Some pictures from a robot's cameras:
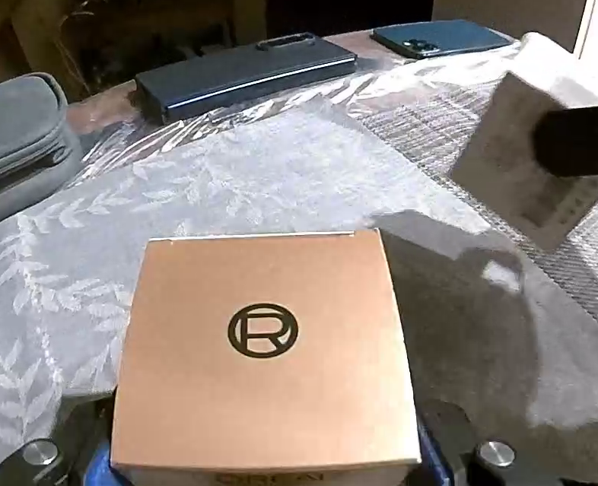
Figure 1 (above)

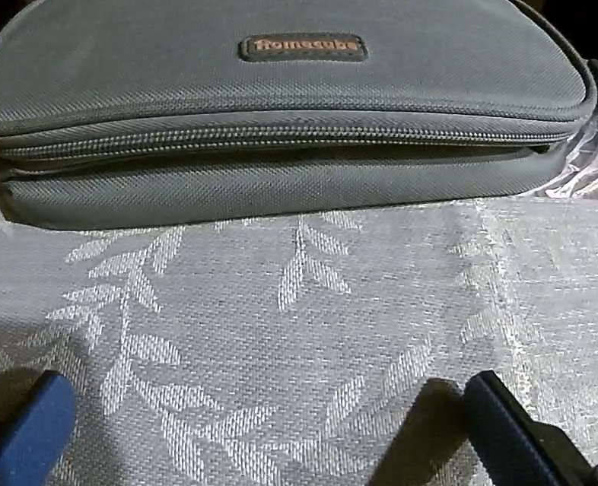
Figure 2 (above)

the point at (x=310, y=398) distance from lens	11.4 cm
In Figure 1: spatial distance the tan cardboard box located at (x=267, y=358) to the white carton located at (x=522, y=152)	9.8 cm
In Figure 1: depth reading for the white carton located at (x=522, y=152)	12.9 cm
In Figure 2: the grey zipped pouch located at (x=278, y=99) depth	12.1 cm
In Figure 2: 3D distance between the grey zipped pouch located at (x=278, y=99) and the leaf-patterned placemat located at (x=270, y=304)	5.6 cm
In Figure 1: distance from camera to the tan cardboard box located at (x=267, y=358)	8.9 cm
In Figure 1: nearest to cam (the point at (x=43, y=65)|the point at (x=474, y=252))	the point at (x=474, y=252)
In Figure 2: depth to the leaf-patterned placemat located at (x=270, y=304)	12.9 cm
